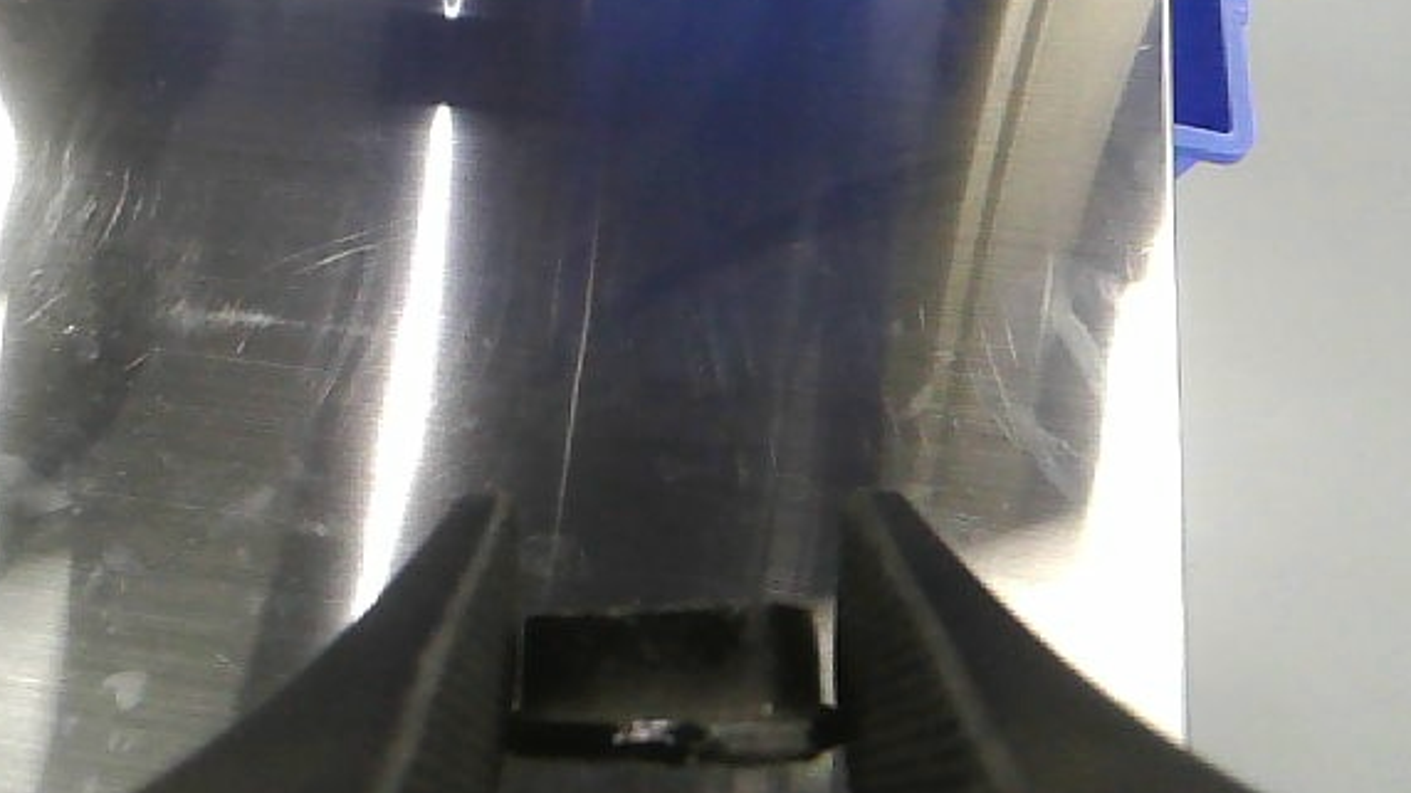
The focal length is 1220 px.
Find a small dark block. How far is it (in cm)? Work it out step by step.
Position in the image: (668, 678)
Endpoints: (668, 610), (677, 763)
Span in the image = √((677 - 668)² + (763 - 610)²) = 153 px
Real span ≈ 1.2 cm
Depth = focal length × real span / span in the image = 1220 × 1.2 / 153 = 9.6 cm
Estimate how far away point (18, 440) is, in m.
0.353
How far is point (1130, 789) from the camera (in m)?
0.066
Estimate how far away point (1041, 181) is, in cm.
39.0
